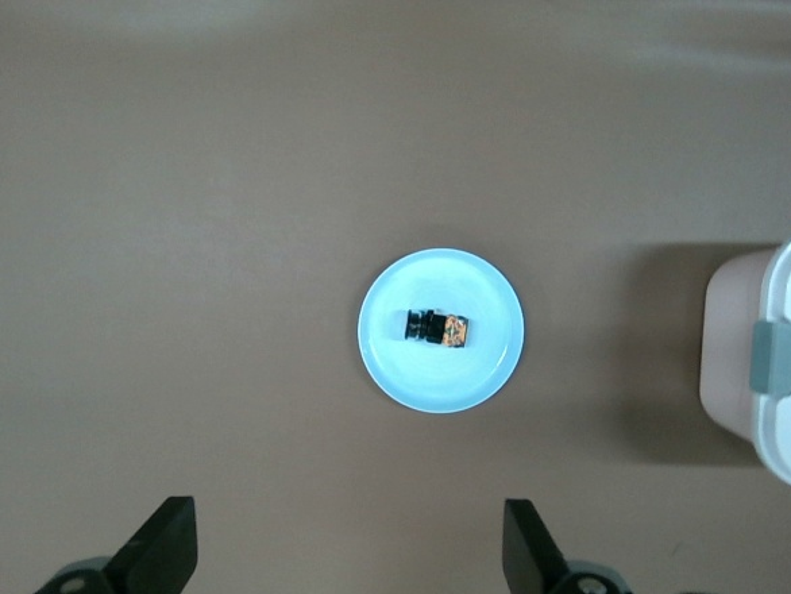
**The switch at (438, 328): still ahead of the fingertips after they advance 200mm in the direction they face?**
yes

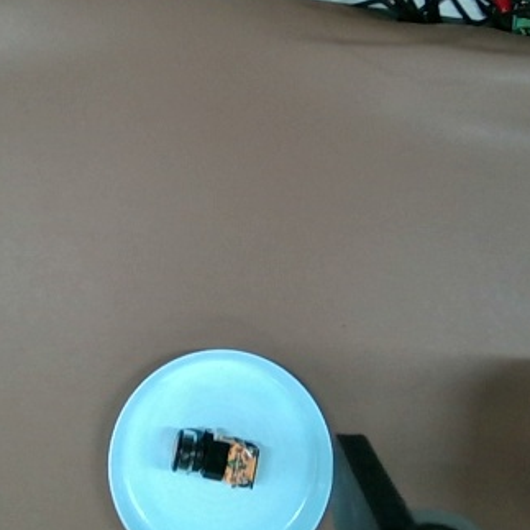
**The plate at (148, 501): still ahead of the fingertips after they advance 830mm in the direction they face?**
no

